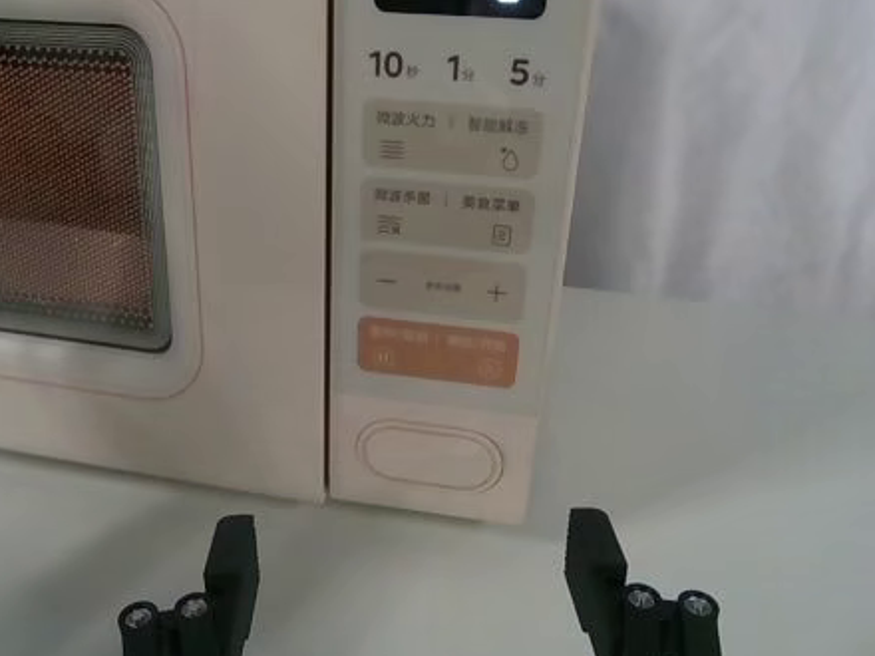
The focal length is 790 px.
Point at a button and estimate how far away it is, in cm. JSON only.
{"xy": [430, 456], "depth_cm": 30.4}
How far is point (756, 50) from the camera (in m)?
0.556
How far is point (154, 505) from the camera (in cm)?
33.5
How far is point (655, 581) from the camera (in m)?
0.307
